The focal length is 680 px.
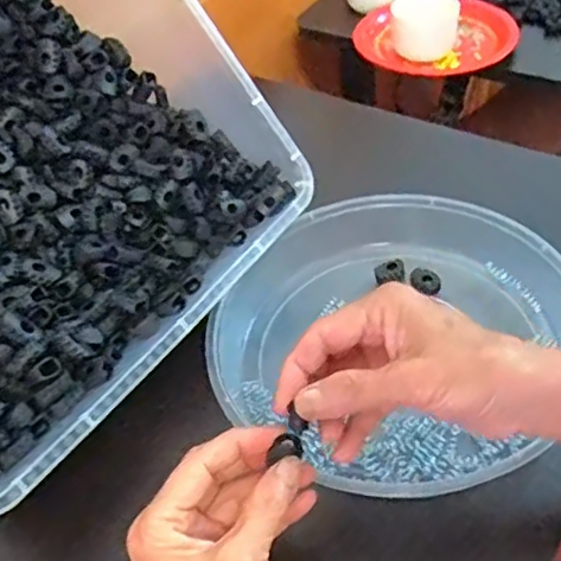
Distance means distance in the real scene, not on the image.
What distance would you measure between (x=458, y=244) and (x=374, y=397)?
220 millimetres

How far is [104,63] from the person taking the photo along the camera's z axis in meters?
0.475

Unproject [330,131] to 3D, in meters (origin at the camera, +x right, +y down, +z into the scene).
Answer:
(0.051, -0.151, 0.697)

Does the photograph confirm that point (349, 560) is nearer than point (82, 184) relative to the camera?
Yes

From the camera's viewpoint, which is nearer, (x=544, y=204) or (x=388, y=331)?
(x=388, y=331)

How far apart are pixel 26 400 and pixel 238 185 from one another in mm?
202

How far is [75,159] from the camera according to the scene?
0.459 m

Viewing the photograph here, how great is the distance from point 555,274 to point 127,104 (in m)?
0.311

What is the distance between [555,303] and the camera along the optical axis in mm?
439

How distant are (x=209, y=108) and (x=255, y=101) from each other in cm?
3.7

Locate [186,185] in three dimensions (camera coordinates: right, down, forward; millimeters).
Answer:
(-62, -63, 468)

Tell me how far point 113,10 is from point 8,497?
1.042ft

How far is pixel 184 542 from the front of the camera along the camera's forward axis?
0.969ft

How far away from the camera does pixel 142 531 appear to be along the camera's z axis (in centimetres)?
29.8

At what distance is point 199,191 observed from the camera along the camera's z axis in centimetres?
47.0

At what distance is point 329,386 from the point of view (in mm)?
310

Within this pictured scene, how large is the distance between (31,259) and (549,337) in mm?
331

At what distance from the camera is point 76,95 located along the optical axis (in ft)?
1.536

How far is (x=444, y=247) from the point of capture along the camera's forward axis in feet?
1.625

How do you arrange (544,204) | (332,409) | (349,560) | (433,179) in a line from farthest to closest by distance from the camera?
(433,179) > (544,204) > (349,560) > (332,409)

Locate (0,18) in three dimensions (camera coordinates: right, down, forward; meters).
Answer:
(-0.180, -0.169, 0.467)

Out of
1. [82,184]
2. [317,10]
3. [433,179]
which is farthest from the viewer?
[317,10]

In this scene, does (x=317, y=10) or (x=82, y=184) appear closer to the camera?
(x=82, y=184)
